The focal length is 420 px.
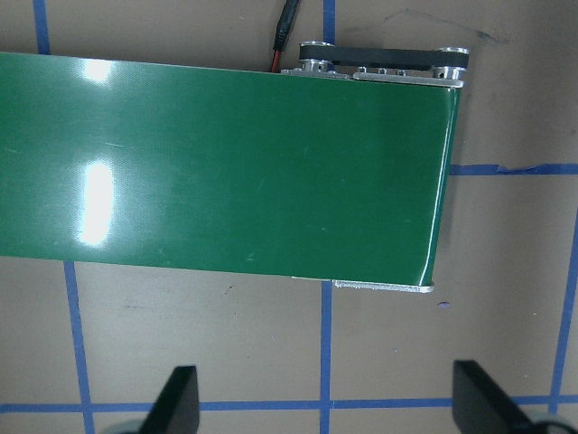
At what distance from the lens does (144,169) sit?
0.312m

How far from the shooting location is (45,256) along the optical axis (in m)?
0.322

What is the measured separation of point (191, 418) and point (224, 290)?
10.80 inches

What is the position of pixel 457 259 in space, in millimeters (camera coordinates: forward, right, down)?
(403, 157, 44)

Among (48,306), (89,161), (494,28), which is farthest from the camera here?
(48,306)

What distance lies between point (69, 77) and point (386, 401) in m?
0.413

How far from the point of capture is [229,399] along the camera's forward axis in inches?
16.95

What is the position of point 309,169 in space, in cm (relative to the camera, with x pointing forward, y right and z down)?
(31.3, 1.1, -3.4)

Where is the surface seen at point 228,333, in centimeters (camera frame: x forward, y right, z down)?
(41.5, -6.5, 11.8)

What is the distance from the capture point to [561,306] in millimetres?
415

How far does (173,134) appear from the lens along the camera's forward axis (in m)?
0.307

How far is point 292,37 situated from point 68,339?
1.177 feet

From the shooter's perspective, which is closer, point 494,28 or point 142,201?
point 142,201

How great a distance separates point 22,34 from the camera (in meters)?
0.352

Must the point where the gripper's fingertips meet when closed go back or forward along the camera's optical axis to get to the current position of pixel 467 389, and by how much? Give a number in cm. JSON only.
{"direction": "back", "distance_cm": 2.7}

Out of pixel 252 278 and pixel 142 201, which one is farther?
pixel 252 278

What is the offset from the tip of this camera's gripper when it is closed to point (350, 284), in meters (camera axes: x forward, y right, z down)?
(0.170, 0.034, -0.005)

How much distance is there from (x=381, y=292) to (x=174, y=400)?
314 millimetres

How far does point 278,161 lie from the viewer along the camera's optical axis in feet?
1.023

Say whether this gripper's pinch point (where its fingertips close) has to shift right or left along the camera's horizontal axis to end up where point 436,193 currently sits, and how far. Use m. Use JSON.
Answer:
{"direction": "right", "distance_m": 0.098}

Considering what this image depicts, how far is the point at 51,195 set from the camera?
314mm

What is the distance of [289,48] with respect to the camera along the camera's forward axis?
35.8 centimetres

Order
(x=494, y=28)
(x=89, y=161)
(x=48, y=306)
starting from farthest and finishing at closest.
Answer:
(x=48, y=306) > (x=494, y=28) > (x=89, y=161)

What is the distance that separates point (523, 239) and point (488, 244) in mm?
34

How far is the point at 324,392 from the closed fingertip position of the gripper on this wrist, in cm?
29.9

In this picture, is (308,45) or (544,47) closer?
(308,45)

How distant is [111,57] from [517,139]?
14.46 inches
